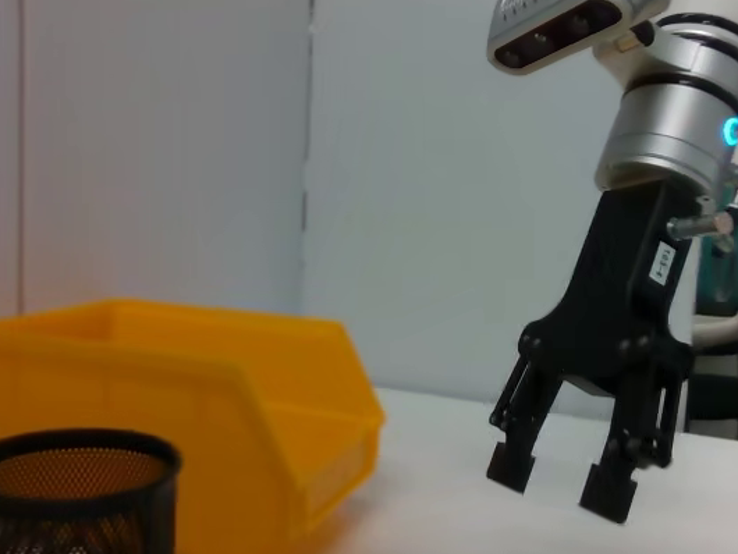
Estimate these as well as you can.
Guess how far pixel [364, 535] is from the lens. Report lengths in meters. It's roughly 0.528 meters from the lens.
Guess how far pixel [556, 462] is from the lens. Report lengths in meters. It's roughly 0.680 meters from the lens.
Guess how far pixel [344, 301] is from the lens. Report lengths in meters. It's roughly 0.907 meters from the lens.
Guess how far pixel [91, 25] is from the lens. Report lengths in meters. It's roughly 0.584 meters from the lens.
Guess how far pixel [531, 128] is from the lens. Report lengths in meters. It's roughly 0.821 meters from the lens.
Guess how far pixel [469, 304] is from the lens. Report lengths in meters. It's roughly 0.859 meters from the lens.
